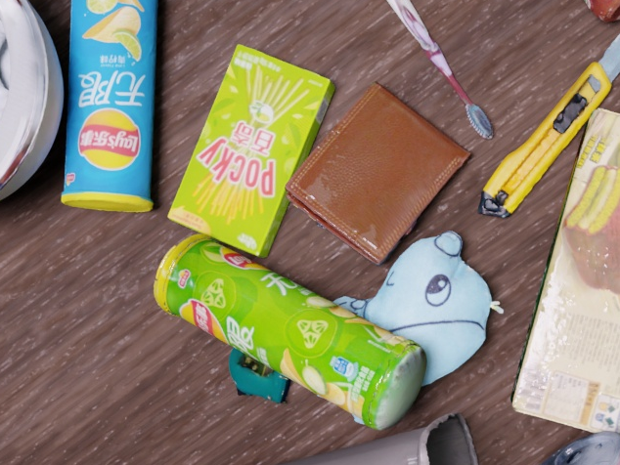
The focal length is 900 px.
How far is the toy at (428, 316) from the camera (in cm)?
71.9
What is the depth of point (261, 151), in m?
0.730
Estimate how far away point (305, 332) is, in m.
0.654
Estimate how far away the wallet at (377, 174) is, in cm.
72.4
